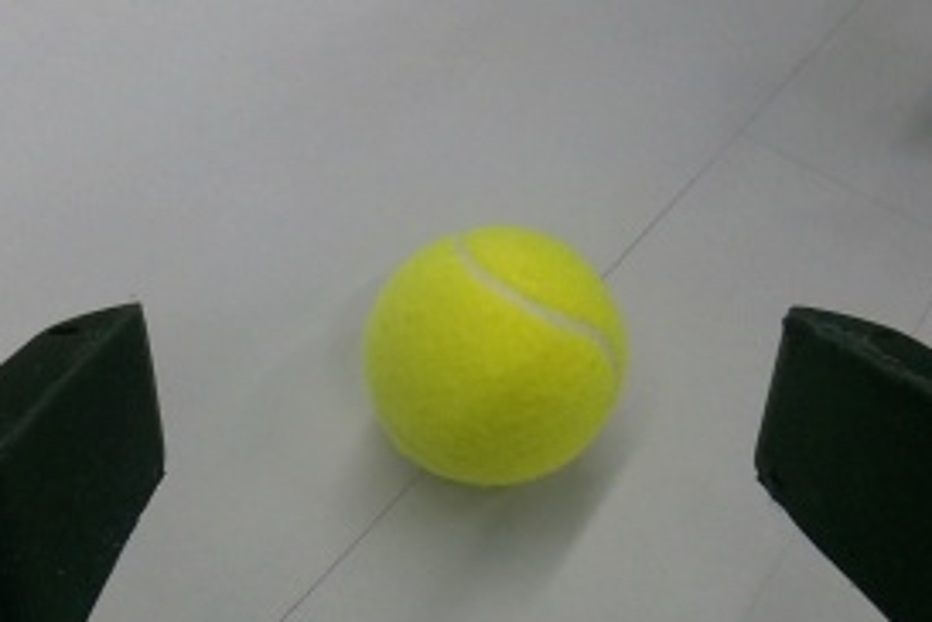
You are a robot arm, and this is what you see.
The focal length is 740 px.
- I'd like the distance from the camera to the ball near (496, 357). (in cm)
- About 16.3 cm
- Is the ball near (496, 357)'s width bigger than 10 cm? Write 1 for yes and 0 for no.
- 0
